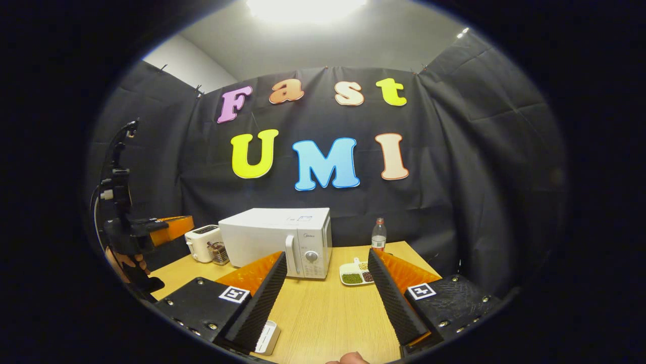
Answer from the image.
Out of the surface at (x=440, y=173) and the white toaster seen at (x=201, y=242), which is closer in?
white toaster seen at (x=201, y=242)
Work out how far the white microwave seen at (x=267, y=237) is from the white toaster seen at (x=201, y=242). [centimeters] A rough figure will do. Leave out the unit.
38
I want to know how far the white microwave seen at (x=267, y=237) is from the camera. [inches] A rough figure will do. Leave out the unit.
20
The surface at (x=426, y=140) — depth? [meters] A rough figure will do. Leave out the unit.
0.80
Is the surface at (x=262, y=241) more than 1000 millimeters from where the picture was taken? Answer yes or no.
No.
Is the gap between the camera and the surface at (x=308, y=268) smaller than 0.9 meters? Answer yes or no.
Yes.
